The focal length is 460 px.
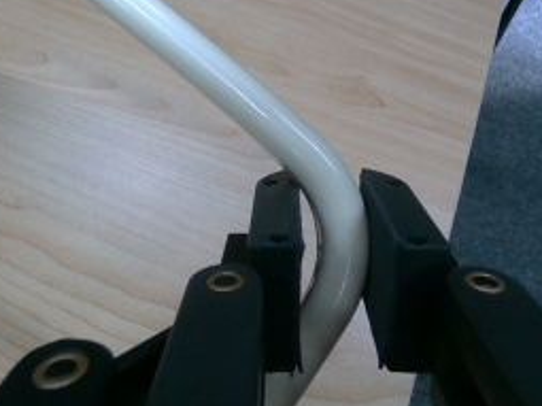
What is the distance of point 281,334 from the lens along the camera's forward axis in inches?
3.12

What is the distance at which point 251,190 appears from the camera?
0.271 meters

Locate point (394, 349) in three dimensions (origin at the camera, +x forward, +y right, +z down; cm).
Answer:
(7.9, 2.1, 2.5)

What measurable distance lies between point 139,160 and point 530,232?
939 mm

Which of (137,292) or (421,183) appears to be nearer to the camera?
(137,292)

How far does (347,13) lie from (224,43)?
0.097 meters

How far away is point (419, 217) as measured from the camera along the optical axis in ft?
0.270

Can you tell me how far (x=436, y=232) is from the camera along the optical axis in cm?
7.8

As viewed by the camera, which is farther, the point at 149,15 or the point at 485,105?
the point at 485,105

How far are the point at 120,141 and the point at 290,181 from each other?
0.669ft

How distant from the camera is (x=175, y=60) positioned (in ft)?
0.299

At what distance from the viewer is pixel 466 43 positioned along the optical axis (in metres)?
0.335

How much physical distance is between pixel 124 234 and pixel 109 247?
0.010 m

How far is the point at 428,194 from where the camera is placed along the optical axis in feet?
0.914

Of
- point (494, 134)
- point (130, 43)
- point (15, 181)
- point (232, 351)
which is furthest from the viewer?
point (494, 134)

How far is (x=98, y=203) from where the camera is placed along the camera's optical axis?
0.852 feet

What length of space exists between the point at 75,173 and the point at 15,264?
58 mm

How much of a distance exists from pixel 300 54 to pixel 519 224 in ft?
2.763

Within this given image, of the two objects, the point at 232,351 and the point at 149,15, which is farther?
the point at 149,15

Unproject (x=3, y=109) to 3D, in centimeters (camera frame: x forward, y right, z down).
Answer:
(28.1, -16.3, -5.7)

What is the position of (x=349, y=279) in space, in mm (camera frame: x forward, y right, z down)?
(88, 15, 14)

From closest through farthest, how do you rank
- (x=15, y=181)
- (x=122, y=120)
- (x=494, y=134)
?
(x=15, y=181) → (x=122, y=120) → (x=494, y=134)

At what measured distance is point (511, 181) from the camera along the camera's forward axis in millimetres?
1014
